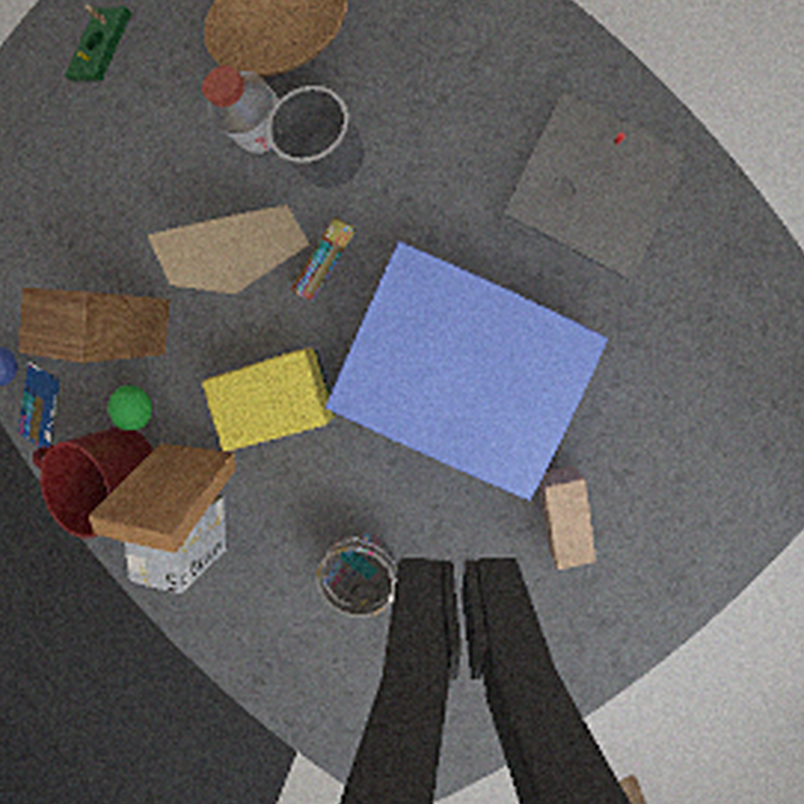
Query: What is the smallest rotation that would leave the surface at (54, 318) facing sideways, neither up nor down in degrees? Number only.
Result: 90
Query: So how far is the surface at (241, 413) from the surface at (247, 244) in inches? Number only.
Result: 5.3
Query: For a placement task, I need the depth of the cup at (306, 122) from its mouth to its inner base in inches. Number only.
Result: 2.9
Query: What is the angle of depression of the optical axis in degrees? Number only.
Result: 80
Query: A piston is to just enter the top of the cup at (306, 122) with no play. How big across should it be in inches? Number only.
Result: 2.2
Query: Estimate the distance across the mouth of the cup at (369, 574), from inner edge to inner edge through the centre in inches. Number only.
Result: 2.4
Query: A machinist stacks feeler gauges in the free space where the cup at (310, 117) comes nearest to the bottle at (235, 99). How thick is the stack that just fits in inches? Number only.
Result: 0.4
